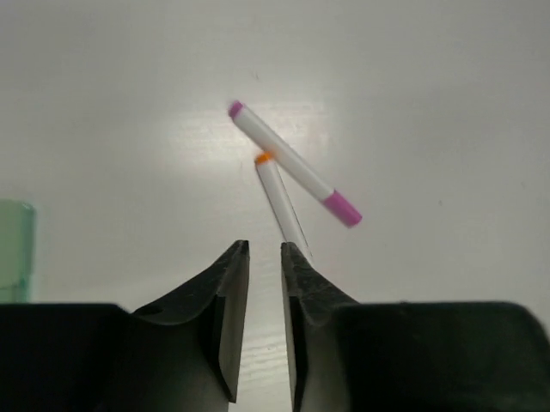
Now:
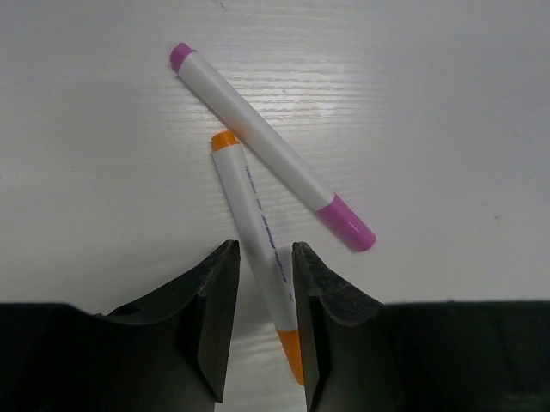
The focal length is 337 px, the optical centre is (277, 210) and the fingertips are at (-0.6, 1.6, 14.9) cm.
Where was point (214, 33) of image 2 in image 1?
[254, 93]
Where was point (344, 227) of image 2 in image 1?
[341, 210]
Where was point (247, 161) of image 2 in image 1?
[279, 171]
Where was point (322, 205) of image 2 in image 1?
[326, 196]
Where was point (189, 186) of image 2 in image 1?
[243, 188]
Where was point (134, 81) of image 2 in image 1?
[207, 124]
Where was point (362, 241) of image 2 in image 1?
[353, 218]
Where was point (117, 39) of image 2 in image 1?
[196, 99]
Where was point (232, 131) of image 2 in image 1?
[268, 153]
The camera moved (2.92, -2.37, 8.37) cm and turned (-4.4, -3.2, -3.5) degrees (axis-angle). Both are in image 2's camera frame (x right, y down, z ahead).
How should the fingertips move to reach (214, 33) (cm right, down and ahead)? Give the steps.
Match in image 1: (254, 93)
Lens distortion: small
With the camera's turn undone = (254, 93) rotated by (4.4, 3.2, 3.5) degrees = (281, 63)
Disparity in x = 281 - 214 = 67 px
Pixels from centre = 281 - 277 = 4 px
Depth = (focal length · move right - pixels from centre · move ahead) / disparity = (337 · 2.92 - 4 · 8.37) / 67 = (984.04 - 33.48) / 67 = 950.56 / 67 = 14.2 cm
Right of the camera = (x - centre x) · depth / focal length = (214 - 277) · 14.2 / 337 = -2.7 cm
Down from the camera = (y - centre y) · depth / focal length = (33 - 210) · 14.2 / 337 = -7.5 cm
From the fingertips = (right, down, depth) - fingertips = (-2.7, -7.5, 14.2) - (-0.6, 1.6, 14.9) = (-2.1, -9.1, -0.7) cm
Between the fingers? no
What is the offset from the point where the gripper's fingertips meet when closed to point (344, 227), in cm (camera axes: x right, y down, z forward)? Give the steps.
Match in image 1: (341, 210)
Lens distortion: small
With the camera's turn undone = (341, 210) rotated by (4.4, 3.2, 3.5) degrees = (362, 188)
Disparity in y = 188 - 227 = -39 px
Pixels from centre = 188 - 210 = -22 px
Depth = (focal length · move down - pixels from centre · move ahead) / disparity = (337 · (-2.37) - (-22) · 8.37) / (-39) = (-798.69 - (-184.14)) / (-39) = -614.55 / (-39) = 15.8 cm
Right of the camera = (x - centre x) · depth / focal length = (344 - 277) · 15.8 / 337 = 3.1 cm
Down from the camera = (y - centre y) · depth / focal length = (227 - 210) · 15.8 / 337 = 0.8 cm
From the fingertips = (right, down, depth) - fingertips = (3.1, 0.8, 15.8) - (-0.6, 1.6, 14.9) = (3.7, -0.8, 0.9) cm
Between the fingers? maybe
